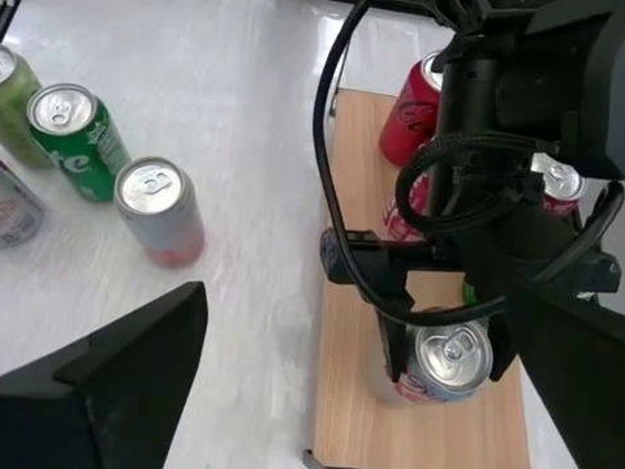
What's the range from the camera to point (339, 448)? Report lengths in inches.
14.3 inches
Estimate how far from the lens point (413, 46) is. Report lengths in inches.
24.5 inches
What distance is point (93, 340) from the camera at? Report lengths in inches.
2.9 inches
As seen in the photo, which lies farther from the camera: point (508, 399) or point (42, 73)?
point (42, 73)
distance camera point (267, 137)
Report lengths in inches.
20.8 inches
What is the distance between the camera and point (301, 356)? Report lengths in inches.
17.2 inches
